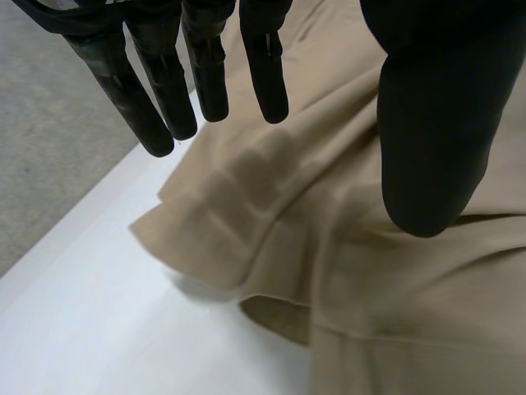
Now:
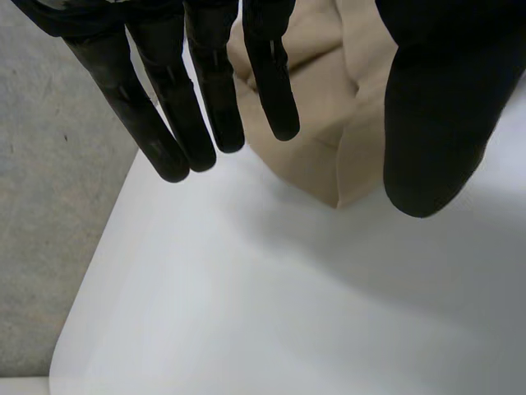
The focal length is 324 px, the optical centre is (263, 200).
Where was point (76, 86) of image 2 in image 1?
[53, 135]
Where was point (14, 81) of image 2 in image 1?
[3, 119]
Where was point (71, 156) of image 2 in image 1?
[25, 185]
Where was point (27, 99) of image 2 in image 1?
[8, 134]
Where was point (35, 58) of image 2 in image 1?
[29, 107]
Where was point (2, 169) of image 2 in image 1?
out of view
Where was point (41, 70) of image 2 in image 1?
[30, 116]
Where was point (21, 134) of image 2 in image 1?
out of view
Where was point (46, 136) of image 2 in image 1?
[11, 164]
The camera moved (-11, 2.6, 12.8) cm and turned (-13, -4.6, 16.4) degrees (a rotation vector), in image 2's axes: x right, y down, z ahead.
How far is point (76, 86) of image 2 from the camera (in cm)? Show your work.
Same point in image 1: (53, 135)
Lens distortion: small
With the camera's turn undone = (53, 135) rotated by (13, 4.6, -16.4) degrees = (59, 121)
Shift in y = 121 − 86 = 35 px
Pixels from centre = 121 − 200 = -79 px
Depth = (focal length × move down − pixels from centre × move ahead) / shift = (324 × 2.6 − (-79) × 12.8) / 35 = (842.4 − (-1011.2)) / 35 = 1853.6 / 35 = 53.0 cm
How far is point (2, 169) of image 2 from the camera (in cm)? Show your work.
Same point in image 1: out of view, so can't triangulate
Depth ≈ 47.6 cm
